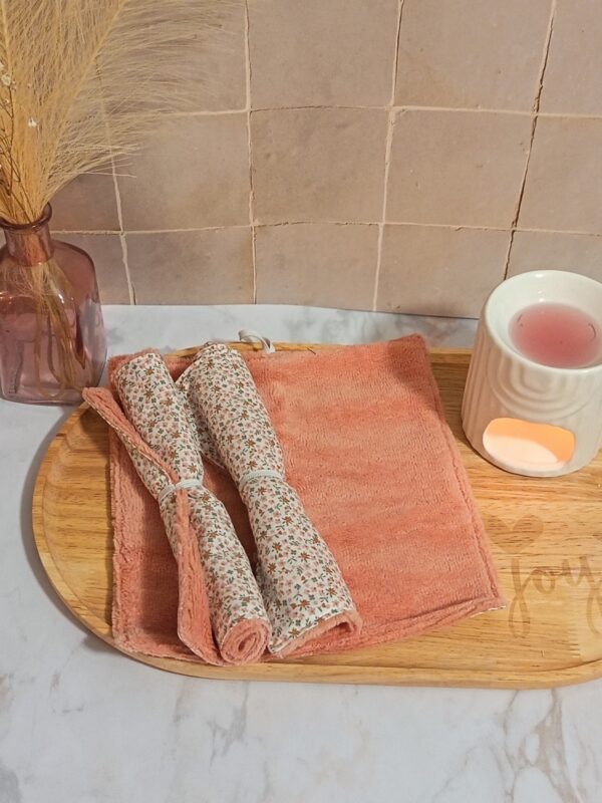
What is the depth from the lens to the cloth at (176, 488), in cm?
75.1
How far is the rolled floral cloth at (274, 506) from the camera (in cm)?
76.1
